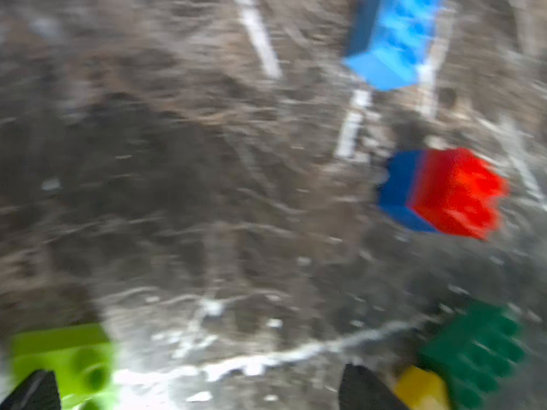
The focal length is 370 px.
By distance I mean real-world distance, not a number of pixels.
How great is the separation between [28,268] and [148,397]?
0.067 metres

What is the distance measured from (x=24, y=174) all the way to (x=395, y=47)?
0.175m

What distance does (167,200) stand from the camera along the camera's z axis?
143mm

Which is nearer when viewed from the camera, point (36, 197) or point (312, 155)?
point (36, 197)

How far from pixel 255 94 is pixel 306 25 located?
46 mm

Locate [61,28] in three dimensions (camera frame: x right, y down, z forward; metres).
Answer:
(-0.075, -0.059, 0.114)

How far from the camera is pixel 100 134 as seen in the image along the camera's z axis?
0.411ft

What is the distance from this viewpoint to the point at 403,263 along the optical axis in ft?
0.770

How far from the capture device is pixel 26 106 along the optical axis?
10.9 cm

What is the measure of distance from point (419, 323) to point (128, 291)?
17.9cm

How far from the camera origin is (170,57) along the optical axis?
141 mm

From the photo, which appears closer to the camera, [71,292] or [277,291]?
[71,292]

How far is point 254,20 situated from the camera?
16.4cm

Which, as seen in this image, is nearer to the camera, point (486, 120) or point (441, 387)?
point (441, 387)

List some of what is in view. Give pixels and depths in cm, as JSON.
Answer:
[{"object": "glossy brown marble tabletop", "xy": [161, 401], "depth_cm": 14.6}, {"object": "lime brick", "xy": [65, 356], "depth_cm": 10.6}]

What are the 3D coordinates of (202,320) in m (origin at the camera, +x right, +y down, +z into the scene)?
(-0.031, 0.046, 0.156)

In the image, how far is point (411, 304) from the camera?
24.0 centimetres

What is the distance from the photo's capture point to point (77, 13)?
0.117 metres
